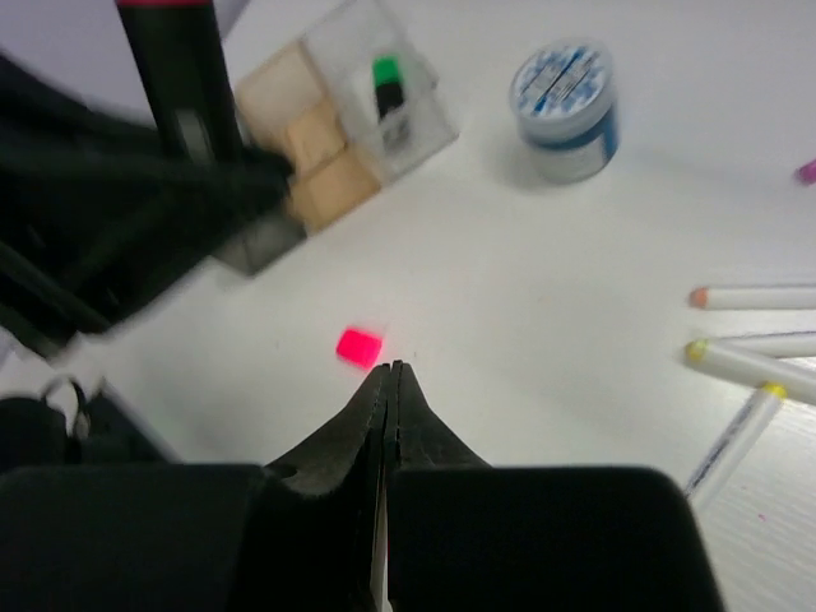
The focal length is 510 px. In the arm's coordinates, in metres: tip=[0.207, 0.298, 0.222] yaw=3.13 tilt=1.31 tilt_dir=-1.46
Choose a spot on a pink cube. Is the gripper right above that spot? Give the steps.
Pink cube: pixel (360, 346)
Where the gripper would land: (543, 456)
Error right in the picture ≈ -0.132 m
Error up in the picture ≈ 0.092 m
Picture right, in the arm's axes = (cos(yaw), sin(yaw)) = (cos(3.13), sin(3.13)) = (-1.000, 0.012)
Picture up, in the arm's axes = (-sin(yaw), cos(yaw)) = (-0.012, -1.000)
Move = error right * picture right + error up * picture up = -0.132 * (-1.000, 0.012) + 0.092 * (-0.012, -1.000) = (0.131, -0.094) m
New position = tip + move = (0.207, 0.298) + (0.131, -0.094) = (0.338, 0.204) m
Distance to move = sqrt(0.131^2 + (-0.094)^2) = 0.161 m
Lined up (within 0.02 m)? 0.161 >= 0.02, so no
